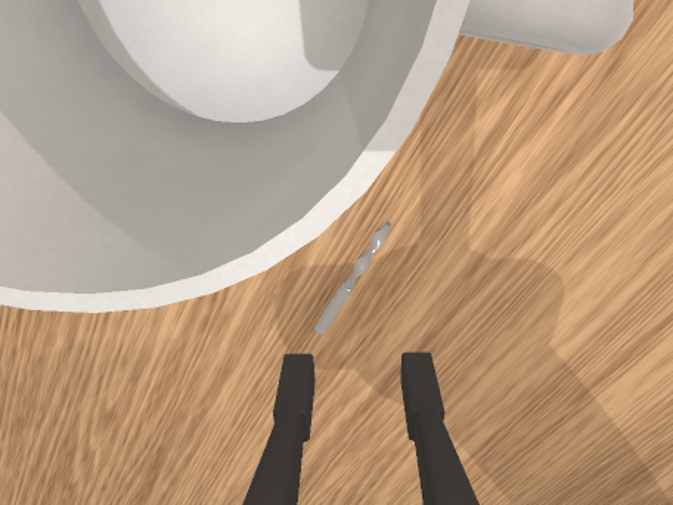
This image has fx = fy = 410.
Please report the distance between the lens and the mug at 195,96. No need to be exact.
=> Somewhere near 13cm.
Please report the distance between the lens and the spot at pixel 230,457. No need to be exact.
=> Somewhere near 23cm.
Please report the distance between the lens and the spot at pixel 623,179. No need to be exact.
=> Somewhere near 15cm.
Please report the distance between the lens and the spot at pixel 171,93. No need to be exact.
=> Somewhere near 13cm.
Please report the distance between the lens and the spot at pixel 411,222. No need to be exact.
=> Somewhere near 16cm.
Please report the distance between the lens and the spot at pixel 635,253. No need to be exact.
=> Somewhere near 17cm.
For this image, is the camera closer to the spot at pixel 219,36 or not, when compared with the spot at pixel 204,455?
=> yes
